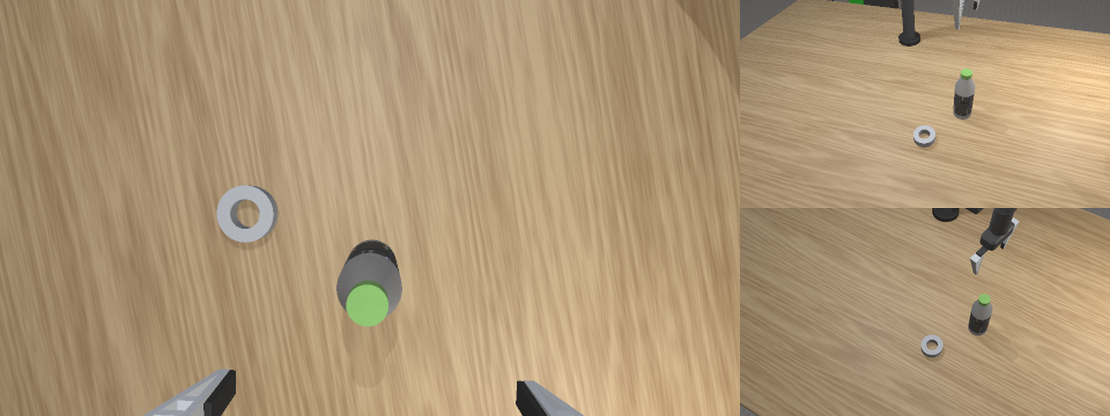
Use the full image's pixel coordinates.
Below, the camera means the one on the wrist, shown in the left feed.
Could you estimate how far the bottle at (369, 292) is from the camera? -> About 268 mm.
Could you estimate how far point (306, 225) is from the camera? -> About 424 mm.
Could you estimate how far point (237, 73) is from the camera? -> About 420 mm.
